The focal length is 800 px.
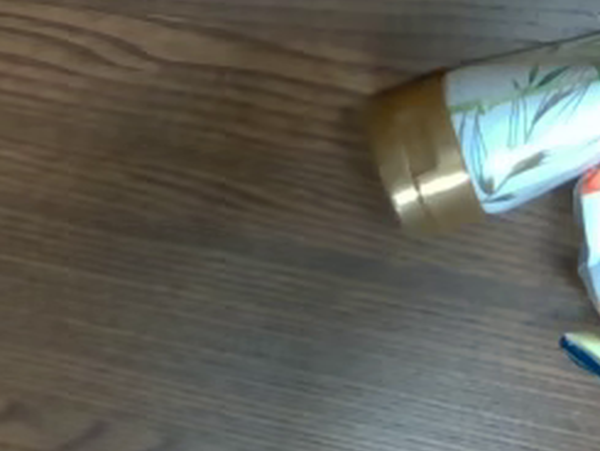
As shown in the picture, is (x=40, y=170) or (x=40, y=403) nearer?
(x=40, y=170)

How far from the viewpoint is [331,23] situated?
0.909 feet

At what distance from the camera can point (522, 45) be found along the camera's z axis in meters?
0.27

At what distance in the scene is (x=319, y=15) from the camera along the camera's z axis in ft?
0.91

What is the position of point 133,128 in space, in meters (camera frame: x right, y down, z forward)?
(-0.061, -0.035, 0.297)

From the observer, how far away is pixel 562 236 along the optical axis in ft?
0.93

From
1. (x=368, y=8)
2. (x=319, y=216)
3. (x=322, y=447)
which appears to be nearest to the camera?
(x=368, y=8)

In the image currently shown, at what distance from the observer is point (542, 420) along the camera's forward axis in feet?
0.99

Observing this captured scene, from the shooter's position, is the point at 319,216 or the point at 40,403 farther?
the point at 40,403

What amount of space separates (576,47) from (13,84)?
20.0 cm

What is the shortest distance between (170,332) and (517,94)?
0.16 m

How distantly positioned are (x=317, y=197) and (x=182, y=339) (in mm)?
80

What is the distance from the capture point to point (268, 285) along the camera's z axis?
0.997 feet

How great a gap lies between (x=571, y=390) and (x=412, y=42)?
0.14 m

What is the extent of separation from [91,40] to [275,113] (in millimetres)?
71

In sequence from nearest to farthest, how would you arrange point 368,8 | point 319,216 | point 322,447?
point 368,8
point 319,216
point 322,447

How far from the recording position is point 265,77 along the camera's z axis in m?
0.28

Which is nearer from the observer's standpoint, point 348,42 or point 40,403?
point 348,42

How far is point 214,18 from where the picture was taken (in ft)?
0.93

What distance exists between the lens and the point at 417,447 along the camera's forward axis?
31.1cm

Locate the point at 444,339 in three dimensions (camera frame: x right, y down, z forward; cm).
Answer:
(5.5, 4.3, 29.9)

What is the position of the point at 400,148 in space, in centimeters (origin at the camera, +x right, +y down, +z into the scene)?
(3.0, -2.3, 24.0)
